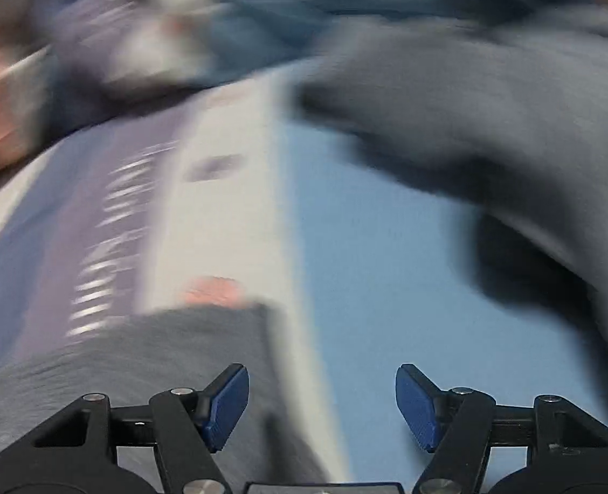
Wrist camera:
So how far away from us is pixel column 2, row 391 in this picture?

22.8 centimeters

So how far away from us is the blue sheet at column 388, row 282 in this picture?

23.4 centimeters

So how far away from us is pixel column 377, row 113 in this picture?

25.8 centimeters

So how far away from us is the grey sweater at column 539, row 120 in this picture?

16.2 centimeters

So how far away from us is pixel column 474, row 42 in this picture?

21.1 centimeters

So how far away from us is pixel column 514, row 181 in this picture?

18.7 centimeters

